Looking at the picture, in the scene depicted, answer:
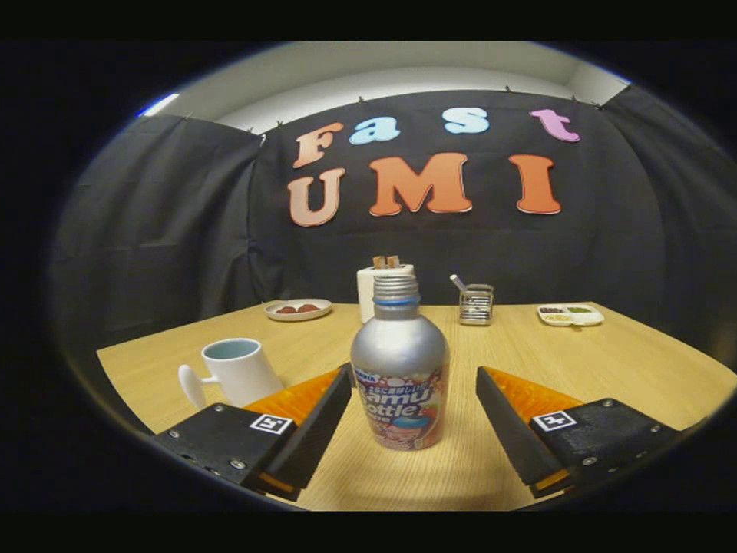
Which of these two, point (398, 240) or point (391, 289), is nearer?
point (391, 289)

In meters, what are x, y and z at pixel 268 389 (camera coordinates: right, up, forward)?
(-0.136, -0.162, 0.277)

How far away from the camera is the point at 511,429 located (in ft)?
0.250

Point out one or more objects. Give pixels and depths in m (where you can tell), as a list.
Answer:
- wooden table [629,361]
- silver metal bottle [399,361]: 0.153 m
- white divided dish [570,313]: 0.504 m
- wire holder [476,303]
- white toaster [366,294]
- plate [297,309]

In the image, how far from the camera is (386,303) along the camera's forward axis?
0.551 feet

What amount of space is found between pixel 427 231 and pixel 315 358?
24.70 inches

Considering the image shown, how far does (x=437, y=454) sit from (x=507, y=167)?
3.098 ft

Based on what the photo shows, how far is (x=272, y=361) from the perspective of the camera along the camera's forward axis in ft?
1.382

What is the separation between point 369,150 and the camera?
0.883 meters

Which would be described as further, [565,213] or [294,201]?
[294,201]

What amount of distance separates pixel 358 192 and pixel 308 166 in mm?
303

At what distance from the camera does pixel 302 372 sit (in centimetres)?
38.5

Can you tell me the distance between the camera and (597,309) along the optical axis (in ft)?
1.756

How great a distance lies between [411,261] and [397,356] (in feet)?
2.498

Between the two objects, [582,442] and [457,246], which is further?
[457,246]

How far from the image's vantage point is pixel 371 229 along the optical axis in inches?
36.55

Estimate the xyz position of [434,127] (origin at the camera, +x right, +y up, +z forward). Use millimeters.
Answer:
(223, 664, 781)

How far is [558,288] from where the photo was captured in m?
0.711
